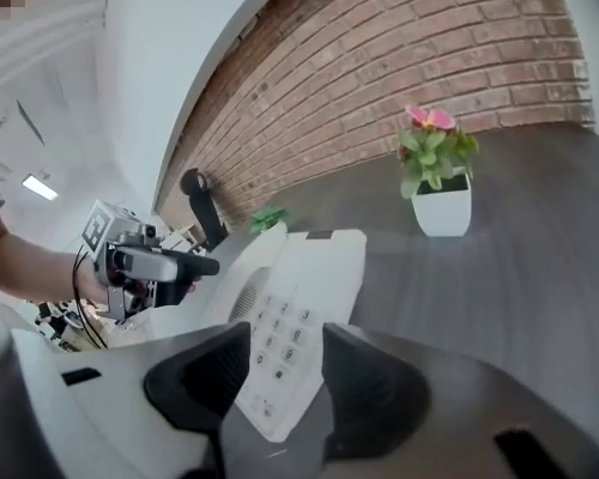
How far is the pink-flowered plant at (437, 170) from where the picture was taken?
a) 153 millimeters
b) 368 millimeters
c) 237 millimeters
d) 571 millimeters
a
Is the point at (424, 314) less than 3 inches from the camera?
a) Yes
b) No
b
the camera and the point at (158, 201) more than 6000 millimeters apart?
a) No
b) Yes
a
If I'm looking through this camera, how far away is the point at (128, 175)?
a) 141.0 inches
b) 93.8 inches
b
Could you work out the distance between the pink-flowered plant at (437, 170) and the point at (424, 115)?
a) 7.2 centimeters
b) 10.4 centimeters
a
